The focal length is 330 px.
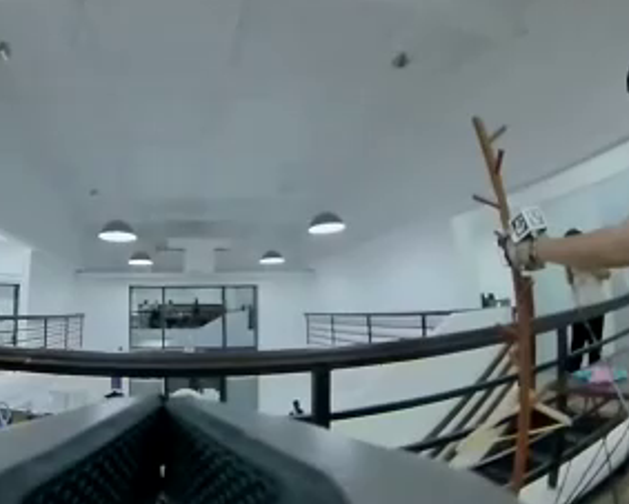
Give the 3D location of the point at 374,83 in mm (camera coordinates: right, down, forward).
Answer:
(788, -1899, 3840)

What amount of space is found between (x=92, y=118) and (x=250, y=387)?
24.131ft

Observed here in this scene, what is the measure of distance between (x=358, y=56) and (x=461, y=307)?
3339 mm

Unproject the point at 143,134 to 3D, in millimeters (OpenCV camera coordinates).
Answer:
(-2128, -1572, 3807)

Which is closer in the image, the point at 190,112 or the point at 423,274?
the point at 190,112

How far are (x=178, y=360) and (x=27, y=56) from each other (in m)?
3.371

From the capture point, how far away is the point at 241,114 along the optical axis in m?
3.931

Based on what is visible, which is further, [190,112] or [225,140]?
[225,140]

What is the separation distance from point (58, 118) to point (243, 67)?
237.0 centimetres

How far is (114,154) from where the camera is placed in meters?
4.012

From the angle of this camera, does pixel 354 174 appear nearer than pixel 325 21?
No

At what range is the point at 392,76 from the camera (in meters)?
3.779

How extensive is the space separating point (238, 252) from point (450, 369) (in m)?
5.239

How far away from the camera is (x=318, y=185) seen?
19.944 ft

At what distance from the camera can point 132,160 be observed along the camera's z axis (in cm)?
426.5

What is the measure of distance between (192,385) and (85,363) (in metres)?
7.530

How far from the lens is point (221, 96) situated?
359.5 centimetres

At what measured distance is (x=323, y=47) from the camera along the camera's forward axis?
318.3 centimetres

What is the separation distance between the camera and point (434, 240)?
5.065 m

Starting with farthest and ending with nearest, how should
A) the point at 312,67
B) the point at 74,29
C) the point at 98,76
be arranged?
1. the point at 312,67
2. the point at 98,76
3. the point at 74,29

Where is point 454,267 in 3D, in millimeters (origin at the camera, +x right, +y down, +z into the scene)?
(1891, 212, 4812)

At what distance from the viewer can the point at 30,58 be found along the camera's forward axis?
6.977 feet

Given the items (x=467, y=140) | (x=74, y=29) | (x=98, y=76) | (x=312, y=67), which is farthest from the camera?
(x=467, y=140)
